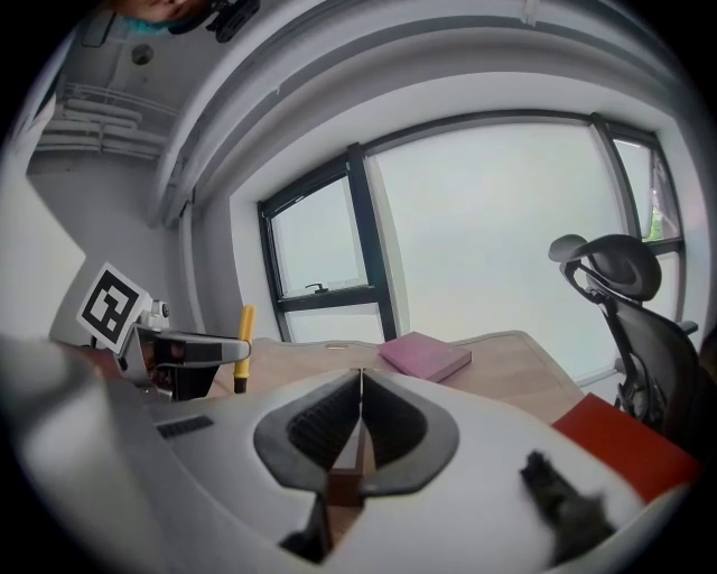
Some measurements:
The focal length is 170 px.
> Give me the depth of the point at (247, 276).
110.2 cm
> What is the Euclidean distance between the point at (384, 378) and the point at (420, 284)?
87.7 cm
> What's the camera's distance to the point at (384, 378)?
9.3 cm
